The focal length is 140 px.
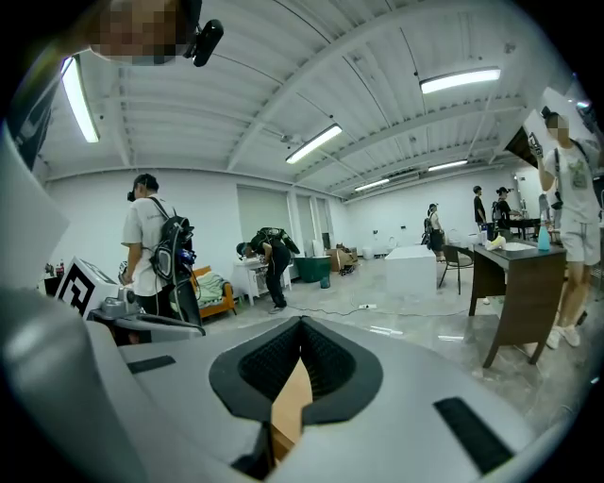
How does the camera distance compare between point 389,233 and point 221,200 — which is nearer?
point 221,200

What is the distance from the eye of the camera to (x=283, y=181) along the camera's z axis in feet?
11.551

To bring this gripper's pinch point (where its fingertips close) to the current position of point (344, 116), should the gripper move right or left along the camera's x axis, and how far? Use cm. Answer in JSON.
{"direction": "right", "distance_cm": 69.1}

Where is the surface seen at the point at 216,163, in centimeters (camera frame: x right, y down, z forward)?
(-169.4, -166.8, 236.5)

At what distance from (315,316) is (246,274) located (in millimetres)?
1340

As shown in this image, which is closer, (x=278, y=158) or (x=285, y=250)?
(x=285, y=250)

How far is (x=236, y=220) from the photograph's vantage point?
283.6 centimetres

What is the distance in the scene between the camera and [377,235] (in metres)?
4.898

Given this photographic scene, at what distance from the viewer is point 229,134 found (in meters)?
1.812

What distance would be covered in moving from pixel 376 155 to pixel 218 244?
414.7 cm

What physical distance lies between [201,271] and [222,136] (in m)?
2.272

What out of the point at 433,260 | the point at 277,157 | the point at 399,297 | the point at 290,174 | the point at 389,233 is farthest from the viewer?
the point at 389,233

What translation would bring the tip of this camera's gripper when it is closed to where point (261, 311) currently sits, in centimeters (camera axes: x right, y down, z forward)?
(-63.2, 97.2, 203.1)

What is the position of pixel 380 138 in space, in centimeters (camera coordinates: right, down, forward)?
(149.9, -208.7, 214.0)

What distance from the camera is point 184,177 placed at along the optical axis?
214.1 centimetres

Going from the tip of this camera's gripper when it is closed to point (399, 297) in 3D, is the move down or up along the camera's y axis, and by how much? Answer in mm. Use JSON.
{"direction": "down", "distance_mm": 671}

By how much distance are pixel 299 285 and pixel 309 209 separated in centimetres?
248.9

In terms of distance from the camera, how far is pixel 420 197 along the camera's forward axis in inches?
147.87

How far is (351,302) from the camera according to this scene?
2014 millimetres

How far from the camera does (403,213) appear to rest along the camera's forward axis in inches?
165.17

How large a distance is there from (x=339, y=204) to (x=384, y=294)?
158.01 inches

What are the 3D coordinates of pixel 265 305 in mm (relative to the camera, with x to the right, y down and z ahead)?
(-641, 1018, 2397)

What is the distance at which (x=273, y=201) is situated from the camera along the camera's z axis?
3.663 meters

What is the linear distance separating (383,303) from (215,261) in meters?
2.895

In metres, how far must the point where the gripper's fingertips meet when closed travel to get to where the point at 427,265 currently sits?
2.244

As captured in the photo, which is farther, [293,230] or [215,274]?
[293,230]

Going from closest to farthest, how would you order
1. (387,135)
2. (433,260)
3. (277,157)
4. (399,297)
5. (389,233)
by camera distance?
(433,260) < (399,297) < (387,135) < (277,157) < (389,233)
